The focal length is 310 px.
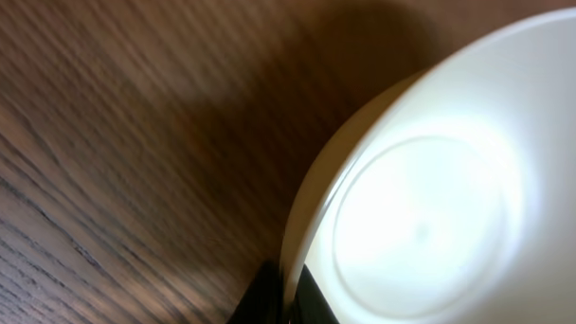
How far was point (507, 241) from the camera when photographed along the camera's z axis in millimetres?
155

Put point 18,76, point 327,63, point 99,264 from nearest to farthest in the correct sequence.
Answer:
point 18,76
point 99,264
point 327,63

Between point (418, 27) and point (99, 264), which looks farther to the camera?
point (418, 27)

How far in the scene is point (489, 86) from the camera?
0.386 feet

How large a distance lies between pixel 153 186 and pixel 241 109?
4.9cm

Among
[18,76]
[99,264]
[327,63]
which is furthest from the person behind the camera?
[327,63]

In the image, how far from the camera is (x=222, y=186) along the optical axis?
0.449ft

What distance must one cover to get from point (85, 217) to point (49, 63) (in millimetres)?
58

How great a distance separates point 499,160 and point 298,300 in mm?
128

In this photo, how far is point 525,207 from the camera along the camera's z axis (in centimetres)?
15.1

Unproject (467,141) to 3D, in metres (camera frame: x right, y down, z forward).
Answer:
(0.083, -0.009, 0.142)

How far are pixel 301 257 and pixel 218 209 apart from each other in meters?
0.070

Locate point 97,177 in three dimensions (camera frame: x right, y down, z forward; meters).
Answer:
(-0.074, 0.006, 0.118)

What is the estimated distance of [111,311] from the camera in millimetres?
129

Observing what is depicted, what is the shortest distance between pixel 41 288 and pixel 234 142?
9.4 centimetres

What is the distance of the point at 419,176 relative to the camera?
0.470 ft

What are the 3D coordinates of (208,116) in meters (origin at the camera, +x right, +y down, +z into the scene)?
(-0.033, -0.019, 0.129)

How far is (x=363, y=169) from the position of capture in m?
0.135

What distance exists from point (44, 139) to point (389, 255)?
0.154 m

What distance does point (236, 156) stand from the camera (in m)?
0.137

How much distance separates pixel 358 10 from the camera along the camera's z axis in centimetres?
14.6

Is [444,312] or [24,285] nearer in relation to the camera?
[24,285]
